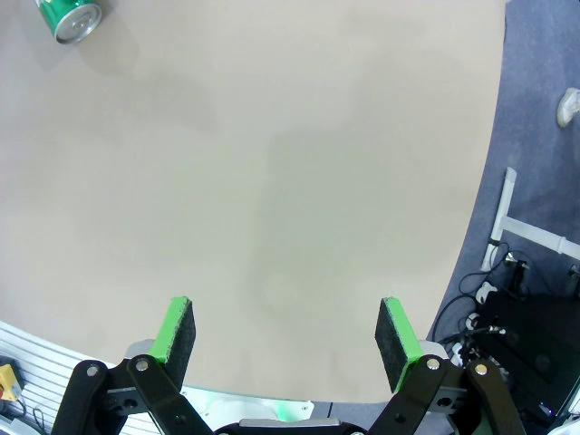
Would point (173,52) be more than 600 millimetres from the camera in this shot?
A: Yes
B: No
B
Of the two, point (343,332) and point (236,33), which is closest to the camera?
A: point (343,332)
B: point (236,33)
B
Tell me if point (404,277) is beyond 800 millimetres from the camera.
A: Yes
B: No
B
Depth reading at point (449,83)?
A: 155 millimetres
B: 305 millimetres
B
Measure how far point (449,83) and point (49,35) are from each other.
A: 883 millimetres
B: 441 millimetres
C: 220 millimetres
B
